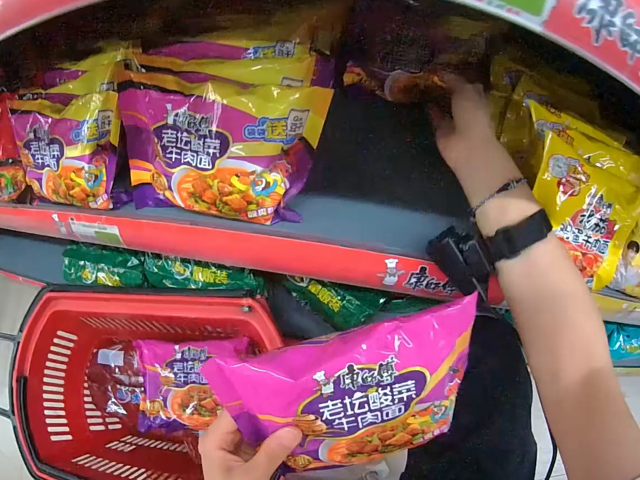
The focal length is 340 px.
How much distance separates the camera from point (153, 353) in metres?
0.443

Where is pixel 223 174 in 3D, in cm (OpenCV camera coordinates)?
(-8.4, -5.8, 28.6)

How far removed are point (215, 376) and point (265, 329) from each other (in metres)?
0.231

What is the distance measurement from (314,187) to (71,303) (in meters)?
0.436

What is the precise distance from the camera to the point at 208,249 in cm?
34.5

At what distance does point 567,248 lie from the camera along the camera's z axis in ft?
0.924

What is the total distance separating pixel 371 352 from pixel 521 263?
0.153 metres

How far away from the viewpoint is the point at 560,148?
0.260 meters

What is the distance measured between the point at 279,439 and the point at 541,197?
32.2 cm

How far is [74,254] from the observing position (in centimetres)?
48.8

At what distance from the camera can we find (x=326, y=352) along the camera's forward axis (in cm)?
20.1

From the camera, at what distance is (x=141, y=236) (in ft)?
1.117

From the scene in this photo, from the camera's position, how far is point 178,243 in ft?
1.117

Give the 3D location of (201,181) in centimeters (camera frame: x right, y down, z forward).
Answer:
(-10.6, -5.5, 29.2)

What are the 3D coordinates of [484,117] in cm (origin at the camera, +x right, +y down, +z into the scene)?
(14.9, -11.4, 26.9)

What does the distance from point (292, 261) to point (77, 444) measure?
0.532 m

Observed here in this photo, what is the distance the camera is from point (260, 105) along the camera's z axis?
0.253 m

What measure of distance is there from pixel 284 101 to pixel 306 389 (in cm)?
21.1
